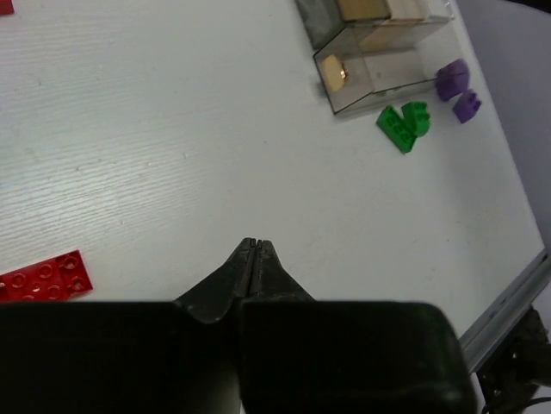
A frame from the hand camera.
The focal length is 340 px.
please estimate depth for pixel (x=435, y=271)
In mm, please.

474 mm.

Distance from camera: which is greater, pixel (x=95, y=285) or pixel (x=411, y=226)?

Pixel (x=411, y=226).

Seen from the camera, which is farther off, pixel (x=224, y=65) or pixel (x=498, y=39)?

Pixel (x=498, y=39).

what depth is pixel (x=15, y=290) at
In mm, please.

223 mm.

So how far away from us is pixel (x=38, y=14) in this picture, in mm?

273 mm.

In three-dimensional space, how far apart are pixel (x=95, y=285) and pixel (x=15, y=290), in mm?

53 mm.

